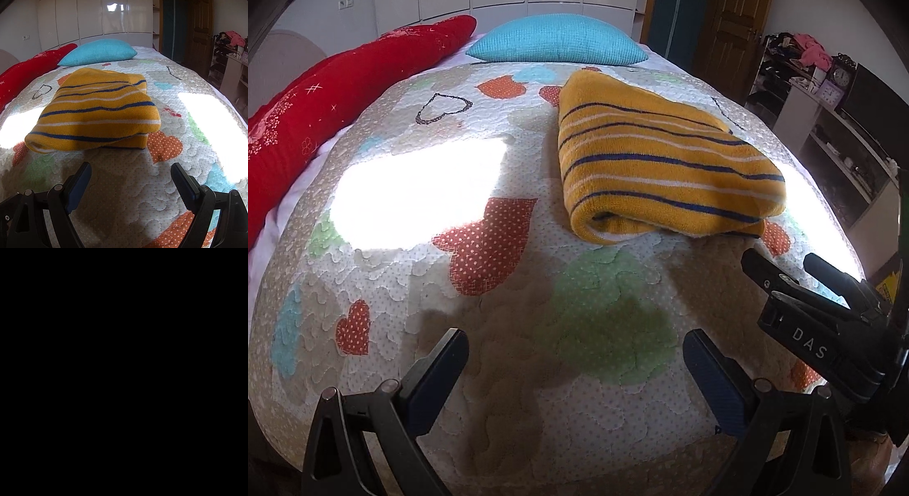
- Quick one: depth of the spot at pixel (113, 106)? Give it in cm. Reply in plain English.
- Roughly 15.0cm from the viewpoint.
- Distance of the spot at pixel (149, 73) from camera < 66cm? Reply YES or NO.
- YES.
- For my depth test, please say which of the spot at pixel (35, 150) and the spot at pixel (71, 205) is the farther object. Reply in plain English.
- The farther one is the spot at pixel (35, 150).
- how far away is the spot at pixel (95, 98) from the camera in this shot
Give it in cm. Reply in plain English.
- It's roughly 16.5cm from the lens.
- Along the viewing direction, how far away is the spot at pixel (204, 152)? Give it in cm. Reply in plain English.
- Its depth is about 14.5cm.
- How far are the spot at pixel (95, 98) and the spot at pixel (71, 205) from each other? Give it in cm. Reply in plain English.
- I get 13.9cm.
